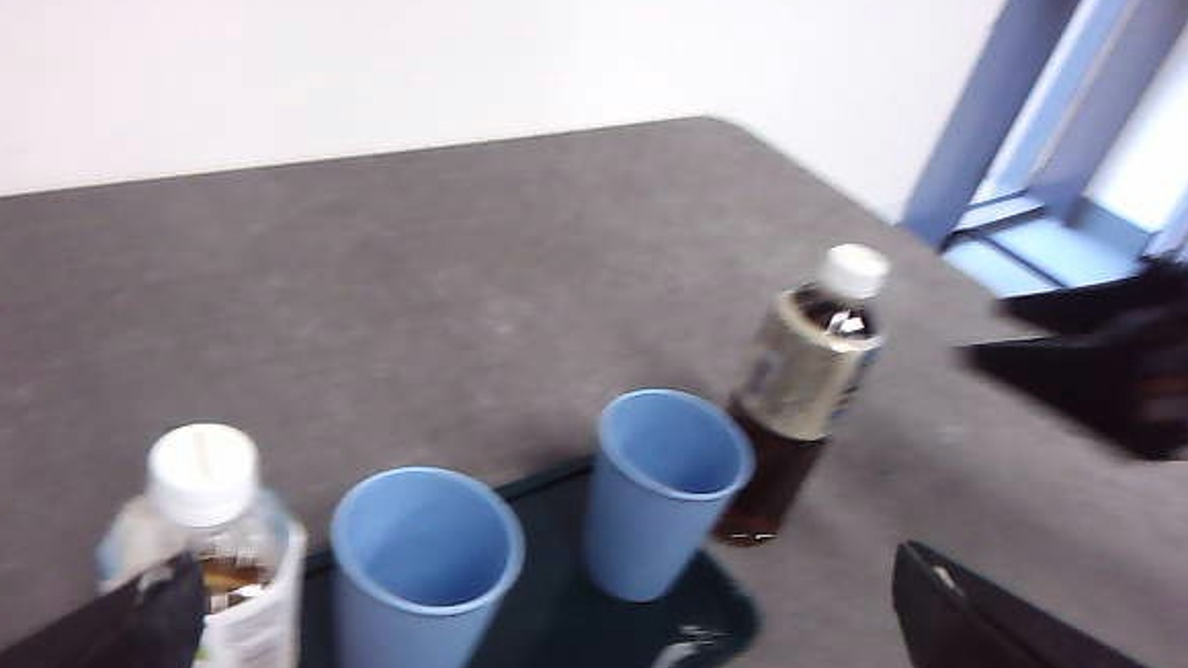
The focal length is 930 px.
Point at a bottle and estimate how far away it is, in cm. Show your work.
Pixel: (816, 341)
Edge pixels: (749, 369), (836, 416)
Span in the image = sqrt((836 - 749)^2 + (416 - 369)^2) = 99 px
Physical span: about 5.6 cm
Depth = focal length * physical span / span in the image = 930 * 5.6 / 99 = 52.6 cm
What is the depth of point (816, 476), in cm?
69.6
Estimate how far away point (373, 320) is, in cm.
72.2
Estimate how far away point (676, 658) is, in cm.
53.8
